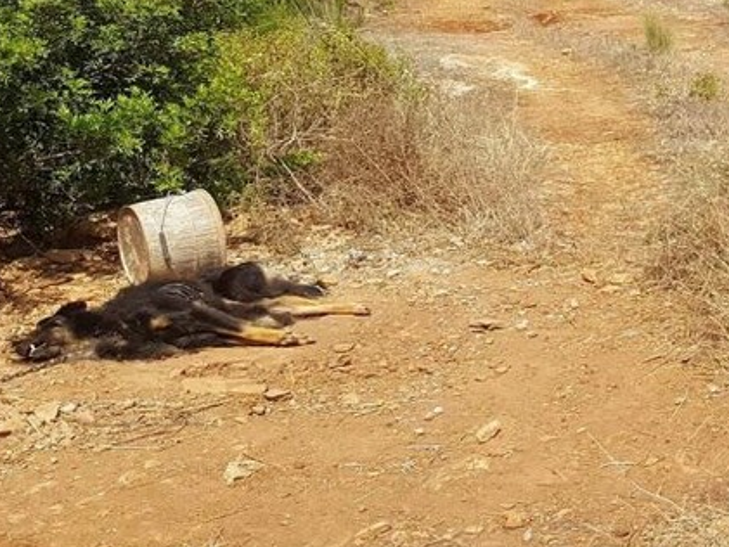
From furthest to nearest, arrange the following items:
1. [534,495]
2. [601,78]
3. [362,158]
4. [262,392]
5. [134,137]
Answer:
[601,78] → [362,158] → [134,137] → [262,392] → [534,495]

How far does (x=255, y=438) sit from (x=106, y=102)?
2281mm

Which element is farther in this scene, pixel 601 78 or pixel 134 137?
pixel 601 78

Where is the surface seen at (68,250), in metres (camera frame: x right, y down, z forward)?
(-1.64, -0.13, 6.58)

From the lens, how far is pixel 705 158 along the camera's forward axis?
5740 mm

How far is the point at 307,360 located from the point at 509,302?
106cm

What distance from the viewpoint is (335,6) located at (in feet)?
33.4

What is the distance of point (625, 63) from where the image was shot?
1097cm

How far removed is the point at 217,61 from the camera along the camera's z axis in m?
6.79

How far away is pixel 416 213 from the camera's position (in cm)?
663

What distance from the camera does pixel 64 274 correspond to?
6.28 meters

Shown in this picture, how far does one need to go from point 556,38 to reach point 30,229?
7.86 meters

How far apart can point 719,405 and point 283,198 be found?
3267 mm

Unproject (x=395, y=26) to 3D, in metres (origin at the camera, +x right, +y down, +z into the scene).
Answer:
(0.38, -3.03, 14.53)

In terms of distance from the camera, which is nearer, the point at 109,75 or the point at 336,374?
the point at 336,374

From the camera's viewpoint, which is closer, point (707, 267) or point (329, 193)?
point (707, 267)

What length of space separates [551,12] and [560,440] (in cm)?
1192

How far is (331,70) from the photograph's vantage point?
7380mm

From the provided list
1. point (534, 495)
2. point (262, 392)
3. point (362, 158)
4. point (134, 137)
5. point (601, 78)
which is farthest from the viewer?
point (601, 78)

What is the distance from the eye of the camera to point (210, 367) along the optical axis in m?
5.09

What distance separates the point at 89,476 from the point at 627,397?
6.68 ft

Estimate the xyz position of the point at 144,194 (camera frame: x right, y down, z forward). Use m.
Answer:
(-1.19, -0.43, 6.41)

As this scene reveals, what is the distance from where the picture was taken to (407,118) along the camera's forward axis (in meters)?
7.00
